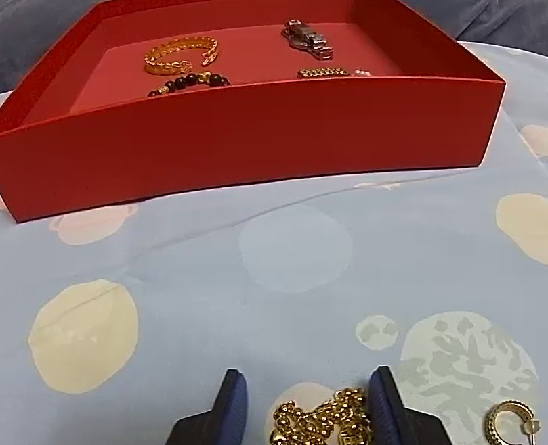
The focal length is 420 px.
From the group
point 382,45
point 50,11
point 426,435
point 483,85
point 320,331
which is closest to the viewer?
point 426,435

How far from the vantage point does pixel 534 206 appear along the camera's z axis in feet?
0.581

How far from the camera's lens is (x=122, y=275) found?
0.157 metres

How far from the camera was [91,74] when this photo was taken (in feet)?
1.006

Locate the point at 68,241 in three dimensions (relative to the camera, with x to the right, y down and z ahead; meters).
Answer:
(-0.092, 0.006, 0.172)

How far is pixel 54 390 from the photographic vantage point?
0.401ft

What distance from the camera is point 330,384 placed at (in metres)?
0.122

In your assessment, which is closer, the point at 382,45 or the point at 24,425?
the point at 24,425

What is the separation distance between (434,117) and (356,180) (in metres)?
0.046

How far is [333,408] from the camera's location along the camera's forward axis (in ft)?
0.380

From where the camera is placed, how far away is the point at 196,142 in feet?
0.560

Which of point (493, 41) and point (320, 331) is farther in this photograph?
point (493, 41)

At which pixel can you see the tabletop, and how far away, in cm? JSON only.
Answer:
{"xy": [38, 400], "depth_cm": 11.9}

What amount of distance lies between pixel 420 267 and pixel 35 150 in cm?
16.6

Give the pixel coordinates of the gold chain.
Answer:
(326, 432)

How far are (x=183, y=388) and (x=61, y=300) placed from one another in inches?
2.59

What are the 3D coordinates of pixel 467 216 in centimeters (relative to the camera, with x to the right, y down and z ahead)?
(8.5, -0.4, 17.2)

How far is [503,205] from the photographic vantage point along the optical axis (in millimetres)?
177
